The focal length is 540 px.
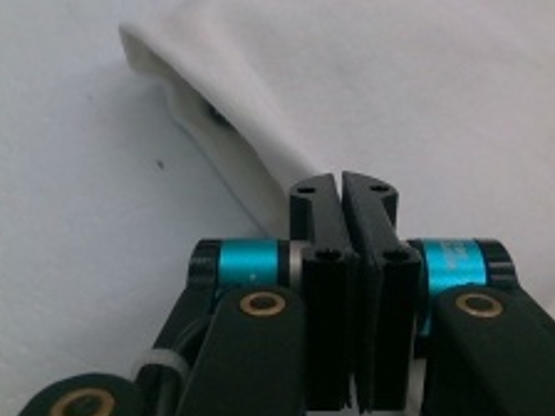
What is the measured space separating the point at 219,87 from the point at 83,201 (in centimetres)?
4.2

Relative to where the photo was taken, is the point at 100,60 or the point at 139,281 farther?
the point at 100,60

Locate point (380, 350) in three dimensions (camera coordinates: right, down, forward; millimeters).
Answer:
(16, 22, 82)

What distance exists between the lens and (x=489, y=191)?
13.3cm

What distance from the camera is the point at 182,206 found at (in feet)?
0.422

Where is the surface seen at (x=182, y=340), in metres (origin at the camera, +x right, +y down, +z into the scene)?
(-0.013, 0.019, 0.075)

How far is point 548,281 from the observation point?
0.115 meters

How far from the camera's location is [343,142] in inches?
5.30

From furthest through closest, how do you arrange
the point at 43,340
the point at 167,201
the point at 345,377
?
the point at 167,201 > the point at 43,340 > the point at 345,377

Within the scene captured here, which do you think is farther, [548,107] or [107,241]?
[548,107]

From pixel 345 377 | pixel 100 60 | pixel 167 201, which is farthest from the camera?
pixel 100 60

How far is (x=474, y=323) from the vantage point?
6.9 cm

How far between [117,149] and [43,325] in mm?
47

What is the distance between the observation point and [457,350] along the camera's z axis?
67 millimetres

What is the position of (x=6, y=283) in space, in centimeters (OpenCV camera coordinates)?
(-5.7, 1.6, 11.4)

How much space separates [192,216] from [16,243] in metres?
0.039

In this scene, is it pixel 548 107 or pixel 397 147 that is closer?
pixel 397 147

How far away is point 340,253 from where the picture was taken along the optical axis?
0.081 m

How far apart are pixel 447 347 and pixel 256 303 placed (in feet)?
0.086

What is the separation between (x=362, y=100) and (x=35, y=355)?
101mm

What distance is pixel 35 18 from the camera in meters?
0.155

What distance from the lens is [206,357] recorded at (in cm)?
6.3
